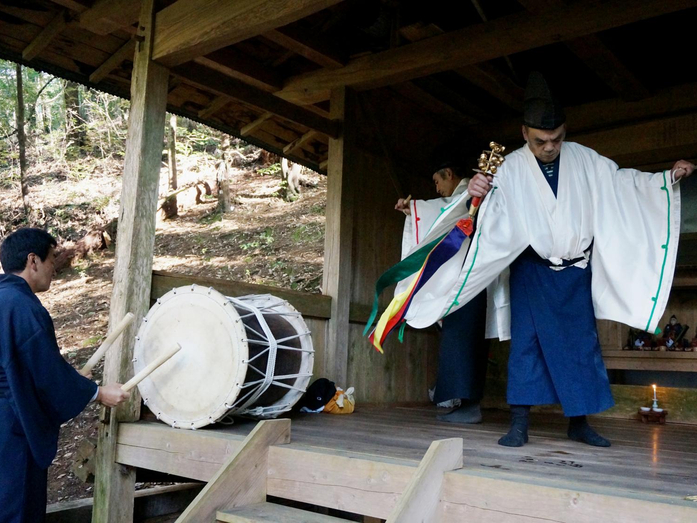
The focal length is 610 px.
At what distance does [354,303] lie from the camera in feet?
13.3

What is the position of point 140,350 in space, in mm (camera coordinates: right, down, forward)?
(-987, 422, 2906)

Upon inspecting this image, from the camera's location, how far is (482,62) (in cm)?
378

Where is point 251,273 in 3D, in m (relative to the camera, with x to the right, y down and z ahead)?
(-1.58, 0.19, 9.98)

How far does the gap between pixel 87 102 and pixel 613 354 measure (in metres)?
13.0

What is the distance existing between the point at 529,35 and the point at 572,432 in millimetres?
1938

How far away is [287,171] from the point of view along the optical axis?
13.3 m

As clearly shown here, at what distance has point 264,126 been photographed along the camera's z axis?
4938mm

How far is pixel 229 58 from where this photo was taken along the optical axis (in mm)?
3987

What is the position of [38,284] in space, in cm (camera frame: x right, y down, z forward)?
(-125, 9, 246)

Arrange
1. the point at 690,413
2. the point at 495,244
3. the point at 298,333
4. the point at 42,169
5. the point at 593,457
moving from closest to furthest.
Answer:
1. the point at 593,457
2. the point at 495,244
3. the point at 298,333
4. the point at 690,413
5. the point at 42,169

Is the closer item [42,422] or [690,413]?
[42,422]

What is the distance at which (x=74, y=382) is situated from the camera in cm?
237

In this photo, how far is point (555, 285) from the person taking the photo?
2.54 m

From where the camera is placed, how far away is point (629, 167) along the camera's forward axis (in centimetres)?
441

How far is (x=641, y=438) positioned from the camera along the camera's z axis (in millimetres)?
2921

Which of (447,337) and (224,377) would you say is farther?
(447,337)

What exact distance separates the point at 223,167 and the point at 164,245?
227cm

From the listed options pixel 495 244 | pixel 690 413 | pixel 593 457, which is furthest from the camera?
pixel 690 413

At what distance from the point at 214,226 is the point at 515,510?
11.0 m

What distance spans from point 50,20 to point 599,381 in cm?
347

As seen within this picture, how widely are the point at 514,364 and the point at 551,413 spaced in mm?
2173

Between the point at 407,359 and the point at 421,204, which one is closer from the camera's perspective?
the point at 421,204
